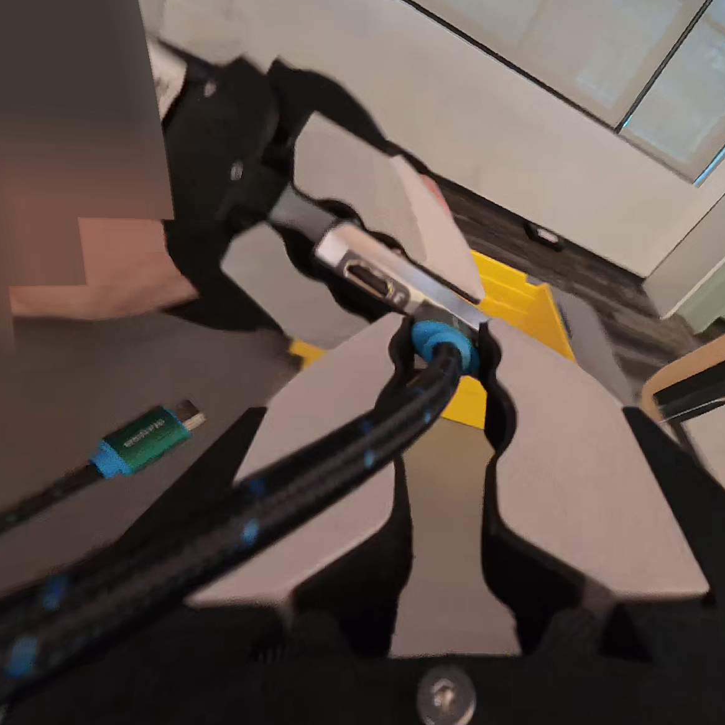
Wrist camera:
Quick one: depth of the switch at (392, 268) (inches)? ~5.9 in.
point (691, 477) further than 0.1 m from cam No.
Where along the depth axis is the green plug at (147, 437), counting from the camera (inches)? ~10.4 in.
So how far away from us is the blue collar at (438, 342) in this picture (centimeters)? ~12.1 cm.
